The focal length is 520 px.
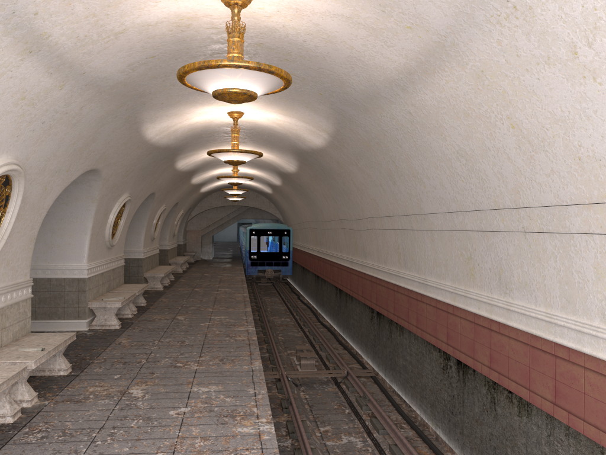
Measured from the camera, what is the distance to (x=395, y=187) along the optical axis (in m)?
8.19

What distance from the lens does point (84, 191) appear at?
9.27 m

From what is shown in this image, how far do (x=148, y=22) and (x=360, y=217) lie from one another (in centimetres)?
714

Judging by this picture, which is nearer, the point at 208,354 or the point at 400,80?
the point at 400,80

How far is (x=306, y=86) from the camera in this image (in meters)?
7.12

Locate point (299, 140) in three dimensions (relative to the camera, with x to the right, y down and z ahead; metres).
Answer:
(-0.08, -1.78, 10.75)

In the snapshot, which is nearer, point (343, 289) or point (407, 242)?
point (407, 242)

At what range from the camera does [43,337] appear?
674cm

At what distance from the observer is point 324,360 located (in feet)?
39.3

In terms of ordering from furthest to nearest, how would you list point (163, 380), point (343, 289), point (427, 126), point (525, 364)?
1. point (343, 289)
2. point (163, 380)
3. point (427, 126)
4. point (525, 364)

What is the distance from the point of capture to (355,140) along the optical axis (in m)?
8.27

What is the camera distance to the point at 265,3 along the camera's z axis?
4795 mm

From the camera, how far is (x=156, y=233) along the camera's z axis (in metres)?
17.7

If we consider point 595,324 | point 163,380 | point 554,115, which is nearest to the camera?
point 554,115

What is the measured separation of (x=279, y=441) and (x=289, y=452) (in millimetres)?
370

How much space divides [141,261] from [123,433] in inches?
442

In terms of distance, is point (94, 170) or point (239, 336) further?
point (239, 336)

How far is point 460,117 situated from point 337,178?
20.6ft

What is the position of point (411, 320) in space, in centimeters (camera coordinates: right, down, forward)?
(176, 152, 855)

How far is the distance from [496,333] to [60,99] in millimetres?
5293

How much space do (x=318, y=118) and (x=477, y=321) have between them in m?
4.06

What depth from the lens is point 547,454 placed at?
16.3 feet

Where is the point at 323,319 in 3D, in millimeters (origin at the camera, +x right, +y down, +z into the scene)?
(661, 2980, 16994)
